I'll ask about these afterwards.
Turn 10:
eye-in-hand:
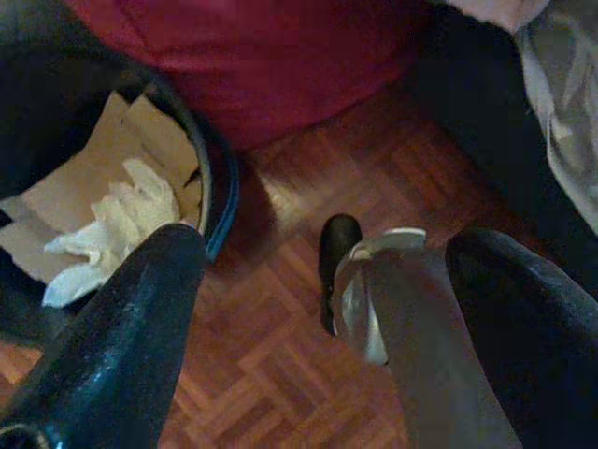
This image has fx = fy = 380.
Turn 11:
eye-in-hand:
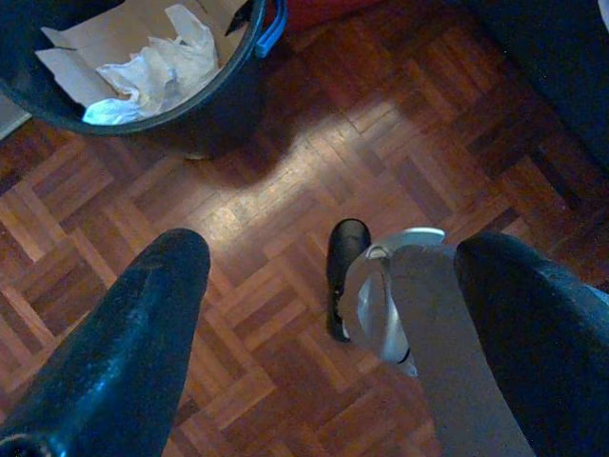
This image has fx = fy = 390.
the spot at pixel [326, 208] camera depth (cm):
64
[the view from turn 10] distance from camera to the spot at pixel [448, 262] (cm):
10
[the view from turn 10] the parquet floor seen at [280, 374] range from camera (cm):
63
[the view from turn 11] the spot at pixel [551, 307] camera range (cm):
7
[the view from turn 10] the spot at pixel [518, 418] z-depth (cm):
7
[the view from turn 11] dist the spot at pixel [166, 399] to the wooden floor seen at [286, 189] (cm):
58
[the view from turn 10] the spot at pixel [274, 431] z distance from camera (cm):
62
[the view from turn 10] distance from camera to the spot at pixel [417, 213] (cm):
62
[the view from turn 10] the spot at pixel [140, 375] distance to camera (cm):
6
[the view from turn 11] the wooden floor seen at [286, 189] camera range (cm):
64
